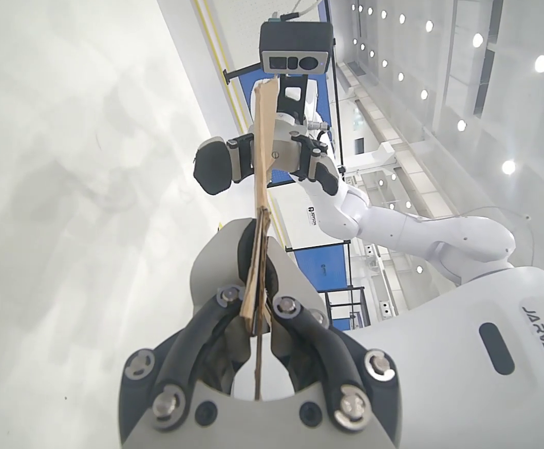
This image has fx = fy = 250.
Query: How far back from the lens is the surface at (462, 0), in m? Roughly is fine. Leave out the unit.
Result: 3.89
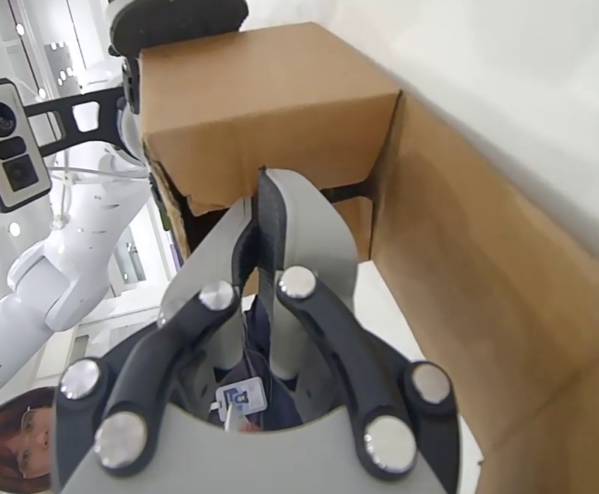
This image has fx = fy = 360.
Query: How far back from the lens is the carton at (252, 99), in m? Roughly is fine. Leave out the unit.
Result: 0.10
